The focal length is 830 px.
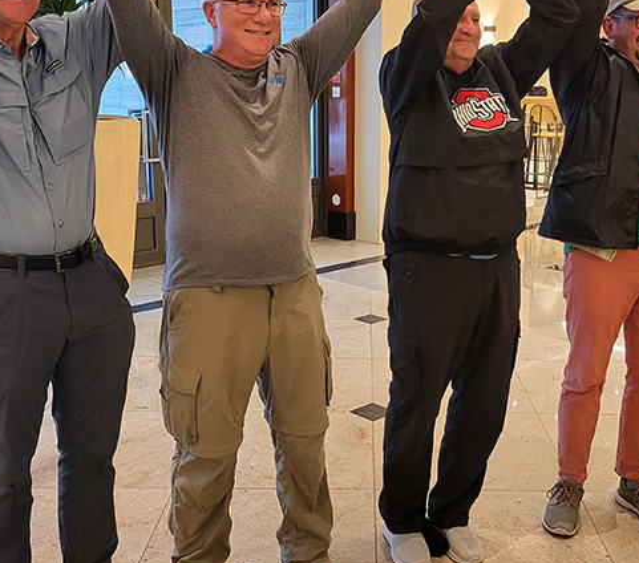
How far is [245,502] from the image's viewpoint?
2.83 meters

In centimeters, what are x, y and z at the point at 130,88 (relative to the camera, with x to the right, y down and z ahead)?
(-140, -143, 606)

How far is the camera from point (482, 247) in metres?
2.20

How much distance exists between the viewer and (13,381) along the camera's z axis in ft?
5.96

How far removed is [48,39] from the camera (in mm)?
1852

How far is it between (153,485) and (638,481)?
63.5 inches

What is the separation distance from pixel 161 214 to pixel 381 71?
4.47 metres

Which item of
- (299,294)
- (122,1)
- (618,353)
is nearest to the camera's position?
(122,1)

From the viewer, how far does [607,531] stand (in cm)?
266

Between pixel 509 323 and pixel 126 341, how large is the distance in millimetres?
1028

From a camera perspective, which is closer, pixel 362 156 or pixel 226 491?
pixel 226 491

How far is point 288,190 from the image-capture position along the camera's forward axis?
1.98 m

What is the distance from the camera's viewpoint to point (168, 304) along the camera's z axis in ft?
6.59

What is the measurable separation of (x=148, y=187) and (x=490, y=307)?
15.1 ft

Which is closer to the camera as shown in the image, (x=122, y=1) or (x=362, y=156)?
(x=122, y=1)

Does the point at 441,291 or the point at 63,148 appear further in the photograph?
the point at 441,291

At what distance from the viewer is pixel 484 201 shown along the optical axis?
216 cm

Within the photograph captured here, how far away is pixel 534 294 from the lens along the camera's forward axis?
18.5 feet

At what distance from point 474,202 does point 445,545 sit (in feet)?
3.40

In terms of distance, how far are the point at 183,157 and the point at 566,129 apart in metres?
1.26

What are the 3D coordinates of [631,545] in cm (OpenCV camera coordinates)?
(94, 79, 259)

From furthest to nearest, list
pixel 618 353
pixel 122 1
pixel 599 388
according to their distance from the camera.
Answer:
pixel 618 353, pixel 599 388, pixel 122 1

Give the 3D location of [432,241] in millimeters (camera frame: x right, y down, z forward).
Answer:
(295, -107, 2182)
